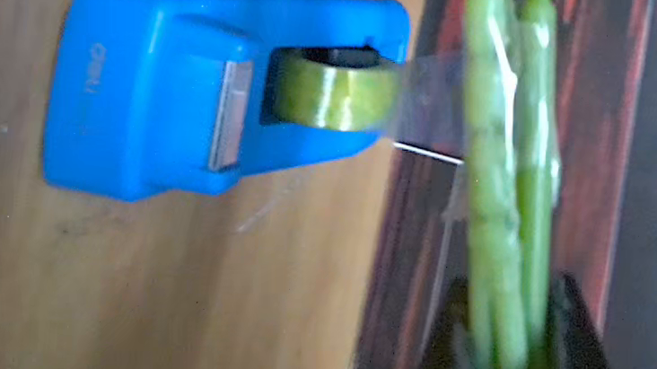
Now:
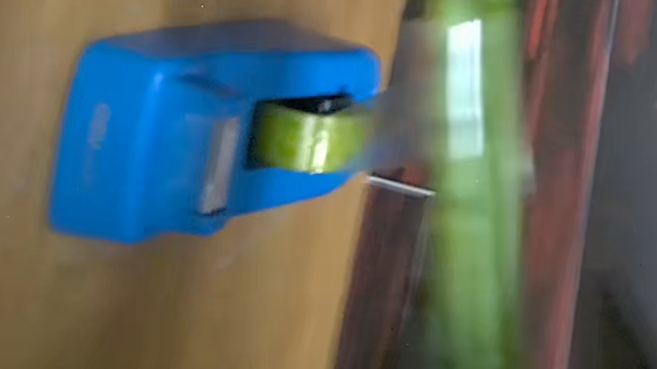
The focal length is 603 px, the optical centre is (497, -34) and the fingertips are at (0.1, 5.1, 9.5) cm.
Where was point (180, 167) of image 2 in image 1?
[187, 117]
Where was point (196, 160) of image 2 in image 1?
[205, 110]
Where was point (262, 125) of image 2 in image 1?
[279, 75]
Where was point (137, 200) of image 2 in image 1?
[139, 152]
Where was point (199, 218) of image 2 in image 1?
[208, 175]
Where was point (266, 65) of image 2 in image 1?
[283, 9]
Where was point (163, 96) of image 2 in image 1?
[167, 36]
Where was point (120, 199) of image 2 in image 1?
[120, 150]
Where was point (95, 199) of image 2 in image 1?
[91, 149]
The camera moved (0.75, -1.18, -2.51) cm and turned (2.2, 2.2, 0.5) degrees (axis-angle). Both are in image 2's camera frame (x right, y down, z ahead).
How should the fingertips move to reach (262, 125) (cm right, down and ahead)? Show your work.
Match in image 1: (279, 75)
Lens distortion: small, but non-square pixels can throw off triangulation
Depth: about 20.8 cm
Right of the camera: about -8.1 cm
Down from the camera: about 5.1 cm
Offset = (right, down, depth) - fingertips = (-8.1, 5.1, 20.8) - (0.1, 5.1, 9.5) = (-8.2, 0.0, 11.3) cm
Between the fingers? no
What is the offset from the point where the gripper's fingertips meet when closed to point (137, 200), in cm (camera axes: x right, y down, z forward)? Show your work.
Match in image 1: (139, 152)
Lens distortion: small
Corrected for the turn = (139, 152) rotated by (-2.2, -2.2, -0.5) degrees = (104, 186)
Parallax in x = 104 - 137 = -33 px
Pixels from centre = 104 - 497 = -393 px
Depth = (focal length * move right - pixels from centre * move ahead) / parallax = (603 * 0.75 - (-393) * (-2.51)) / (-33) = (452.25 - 986.43) / (-33) = -534.18 / (-33) = 16.2 cm
Right of the camera: about -9.7 cm
Down from the camera: about 5.9 cm
Offset = (right, down, depth) - fingertips = (-9.7, 5.9, 16.2) - (0.1, 5.1, 9.5) = (-9.8, 0.8, 6.7) cm
Between the fingers? no
